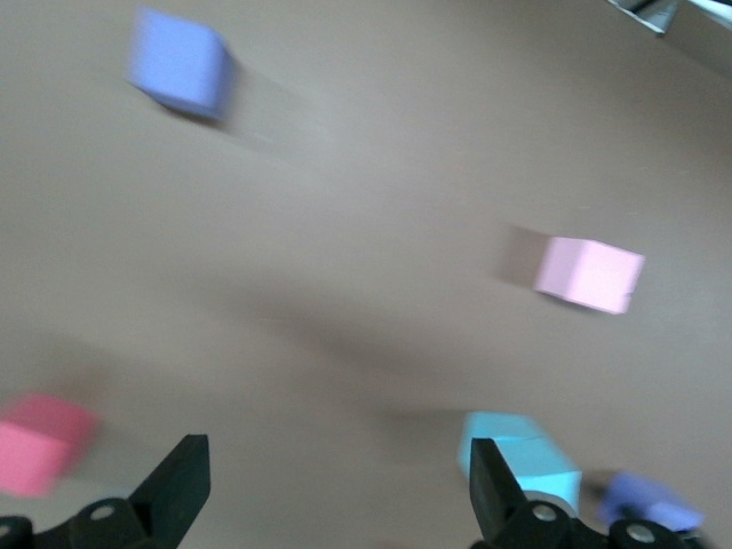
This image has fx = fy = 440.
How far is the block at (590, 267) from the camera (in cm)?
41.2
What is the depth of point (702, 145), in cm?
47.5
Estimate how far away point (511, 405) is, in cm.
49.9
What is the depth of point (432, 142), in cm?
44.5
